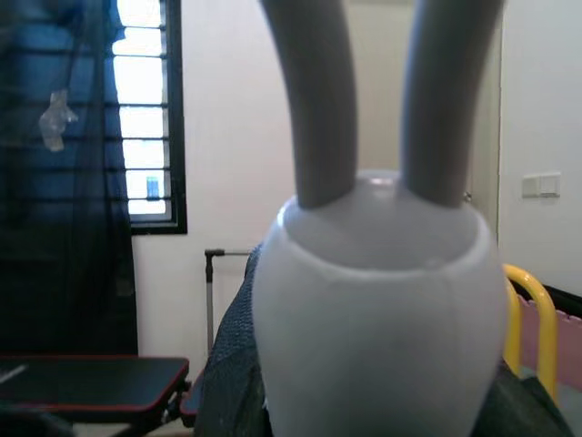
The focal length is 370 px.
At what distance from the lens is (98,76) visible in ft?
3.962

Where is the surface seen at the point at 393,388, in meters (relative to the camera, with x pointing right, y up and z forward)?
(0.015, -0.026, 0.056)

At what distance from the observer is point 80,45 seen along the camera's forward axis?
1196 mm

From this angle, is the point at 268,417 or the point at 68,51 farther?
the point at 68,51

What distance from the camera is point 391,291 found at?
0.056 metres

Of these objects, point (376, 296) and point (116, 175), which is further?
point (116, 175)

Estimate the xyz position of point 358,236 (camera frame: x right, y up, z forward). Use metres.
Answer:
(0.011, -0.004, 0.061)

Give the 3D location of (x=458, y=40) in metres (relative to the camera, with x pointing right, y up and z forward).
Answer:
(0.023, 0.024, 0.051)

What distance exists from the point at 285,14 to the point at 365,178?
29mm

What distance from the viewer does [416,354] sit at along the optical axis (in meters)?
0.055

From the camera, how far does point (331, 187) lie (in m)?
0.063

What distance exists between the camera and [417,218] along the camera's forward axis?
0.062 metres

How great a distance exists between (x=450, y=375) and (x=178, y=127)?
131.8 cm

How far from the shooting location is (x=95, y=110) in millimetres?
1210

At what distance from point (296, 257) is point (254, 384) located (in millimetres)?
27

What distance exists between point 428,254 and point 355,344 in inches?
0.73

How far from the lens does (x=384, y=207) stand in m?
0.062

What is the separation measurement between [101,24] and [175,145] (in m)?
0.449

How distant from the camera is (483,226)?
0.219 feet

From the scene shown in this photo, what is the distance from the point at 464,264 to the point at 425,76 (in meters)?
0.030

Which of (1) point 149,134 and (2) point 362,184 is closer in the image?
(2) point 362,184
